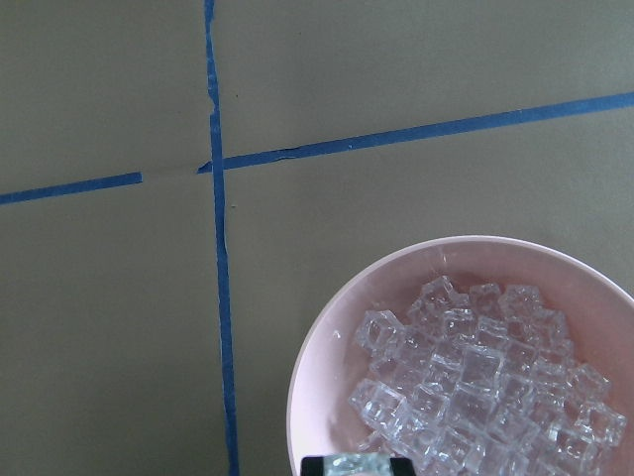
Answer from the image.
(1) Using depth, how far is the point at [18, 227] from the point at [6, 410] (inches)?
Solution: 6.5 in.
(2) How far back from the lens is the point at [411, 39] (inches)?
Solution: 14.4 in.
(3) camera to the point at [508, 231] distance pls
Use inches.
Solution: 13.2 in.
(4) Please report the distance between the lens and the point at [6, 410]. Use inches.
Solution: 16.2 in.
